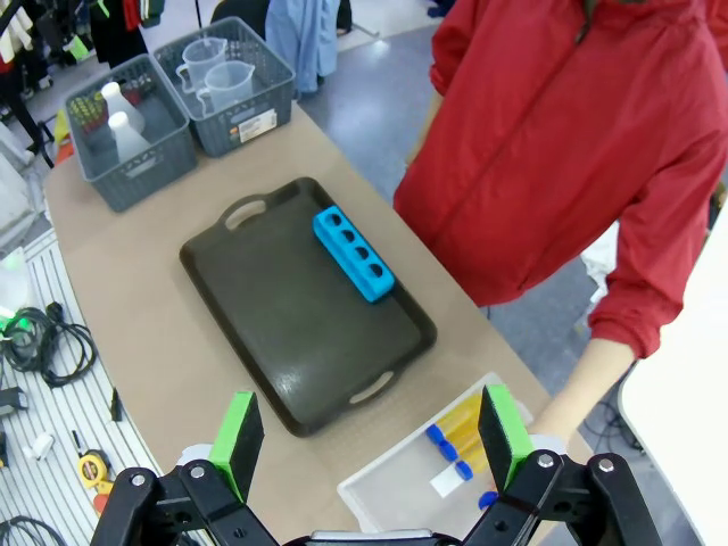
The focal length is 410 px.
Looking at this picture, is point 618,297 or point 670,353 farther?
point 670,353

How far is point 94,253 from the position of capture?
2.228ft

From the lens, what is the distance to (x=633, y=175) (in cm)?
44.7

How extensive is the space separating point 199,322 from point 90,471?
0.389 m

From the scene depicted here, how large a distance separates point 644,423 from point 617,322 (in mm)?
355

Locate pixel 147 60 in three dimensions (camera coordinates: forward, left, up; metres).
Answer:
(0.746, 0.489, 0.494)

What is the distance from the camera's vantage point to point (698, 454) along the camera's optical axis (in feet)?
2.072

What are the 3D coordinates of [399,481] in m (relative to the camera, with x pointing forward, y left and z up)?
(0.586, -0.054, -0.310)

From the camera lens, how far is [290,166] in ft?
2.596

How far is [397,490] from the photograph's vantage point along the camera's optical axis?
0.579 m

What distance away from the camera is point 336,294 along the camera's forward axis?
691 millimetres

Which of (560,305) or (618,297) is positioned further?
(560,305)

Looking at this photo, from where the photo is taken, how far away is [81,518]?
597mm

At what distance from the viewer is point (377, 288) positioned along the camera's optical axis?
0.647 metres

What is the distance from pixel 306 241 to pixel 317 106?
162.6cm

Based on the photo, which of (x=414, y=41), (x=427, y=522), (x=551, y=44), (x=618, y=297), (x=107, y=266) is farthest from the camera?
(x=414, y=41)

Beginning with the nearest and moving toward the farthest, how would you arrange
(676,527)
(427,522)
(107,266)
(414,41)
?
(427,522)
(107,266)
(676,527)
(414,41)

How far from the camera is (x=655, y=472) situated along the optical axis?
1.452 metres

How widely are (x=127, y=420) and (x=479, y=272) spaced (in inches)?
29.10

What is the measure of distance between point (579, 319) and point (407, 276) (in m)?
1.354

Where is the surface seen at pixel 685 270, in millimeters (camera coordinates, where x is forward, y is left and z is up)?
(439, -433, 14)

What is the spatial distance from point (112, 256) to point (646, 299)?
0.887 metres

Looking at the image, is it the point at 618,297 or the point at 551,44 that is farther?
the point at 618,297
